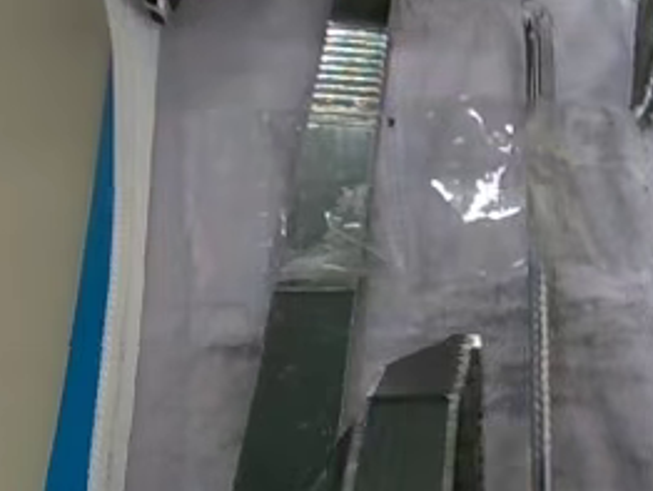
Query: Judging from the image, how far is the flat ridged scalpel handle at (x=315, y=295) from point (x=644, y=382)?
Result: It comes to 44 millimeters.
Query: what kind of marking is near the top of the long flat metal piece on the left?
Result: it has a row of shiny ridges running across it.
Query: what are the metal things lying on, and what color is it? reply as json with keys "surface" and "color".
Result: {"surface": "cloth-like material", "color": "greyish purple"}
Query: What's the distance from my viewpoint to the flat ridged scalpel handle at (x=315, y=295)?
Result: The flat ridged scalpel handle at (x=315, y=295) sits about 129 millimeters away.
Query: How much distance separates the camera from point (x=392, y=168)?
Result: About 142 millimeters.
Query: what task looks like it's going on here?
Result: it looks like the gripper is being held over some metal tools, maybe to pick one up, though nothing is clearly being grasped yet.
